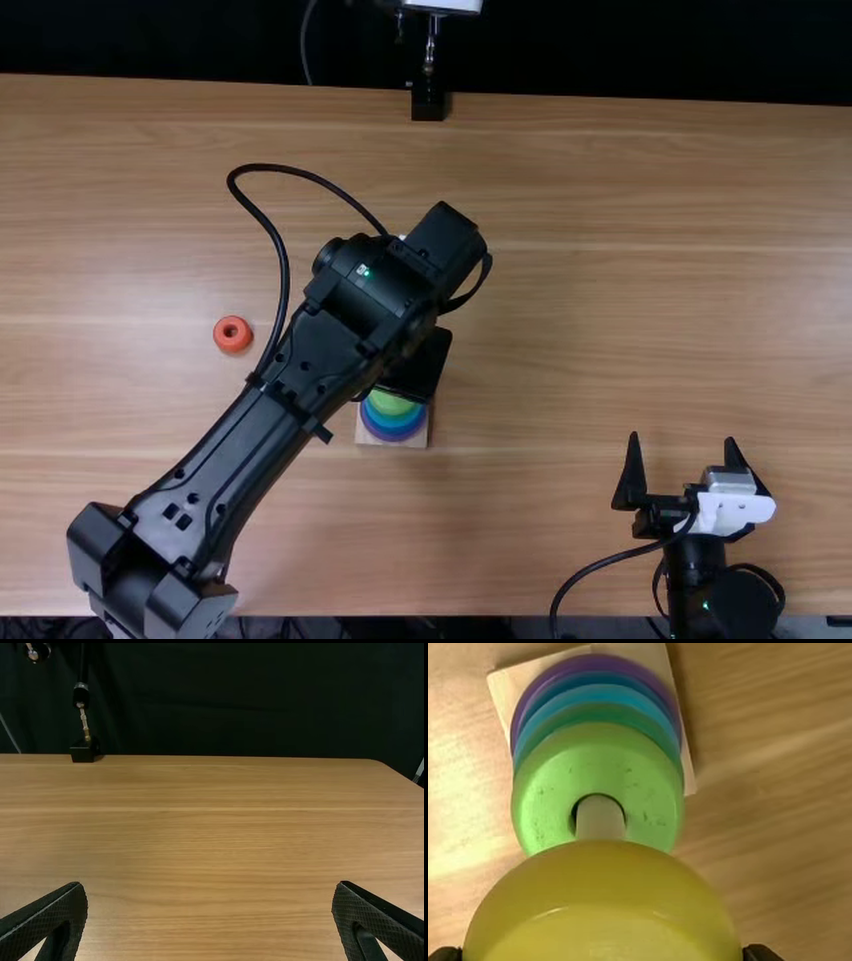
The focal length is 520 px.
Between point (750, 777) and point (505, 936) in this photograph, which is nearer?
point (505, 936)

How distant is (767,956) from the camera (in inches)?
3.19

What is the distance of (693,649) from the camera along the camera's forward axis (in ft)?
0.84

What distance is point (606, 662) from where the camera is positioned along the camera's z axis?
21.4 centimetres

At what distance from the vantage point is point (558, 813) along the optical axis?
0.490 ft

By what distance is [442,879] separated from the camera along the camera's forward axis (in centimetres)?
28.6

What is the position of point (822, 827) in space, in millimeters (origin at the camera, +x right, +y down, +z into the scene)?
(101, 14, 299)

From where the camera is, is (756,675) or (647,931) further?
(756,675)

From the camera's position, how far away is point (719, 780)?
0.28m

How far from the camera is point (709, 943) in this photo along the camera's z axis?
81mm

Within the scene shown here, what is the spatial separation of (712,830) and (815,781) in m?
0.06

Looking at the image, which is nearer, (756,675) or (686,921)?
(686,921)

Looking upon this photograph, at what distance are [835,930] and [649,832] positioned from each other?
0.712ft

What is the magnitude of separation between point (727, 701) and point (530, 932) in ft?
0.69

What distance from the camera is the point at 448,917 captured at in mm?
295

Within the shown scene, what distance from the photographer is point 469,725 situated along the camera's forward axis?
25.8 cm

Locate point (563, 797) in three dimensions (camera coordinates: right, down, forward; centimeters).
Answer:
(-2.2, -0.1, 14.8)

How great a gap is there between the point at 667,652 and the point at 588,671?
66mm

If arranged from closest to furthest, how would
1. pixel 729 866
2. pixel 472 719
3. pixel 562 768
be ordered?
pixel 562 768 < pixel 472 719 < pixel 729 866

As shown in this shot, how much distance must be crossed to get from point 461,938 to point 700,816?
15.6 centimetres

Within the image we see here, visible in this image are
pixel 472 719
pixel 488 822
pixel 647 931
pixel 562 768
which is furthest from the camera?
pixel 488 822

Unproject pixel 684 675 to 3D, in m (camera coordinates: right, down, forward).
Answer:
(0.022, -0.063, 0.261)

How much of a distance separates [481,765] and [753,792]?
14.6 centimetres
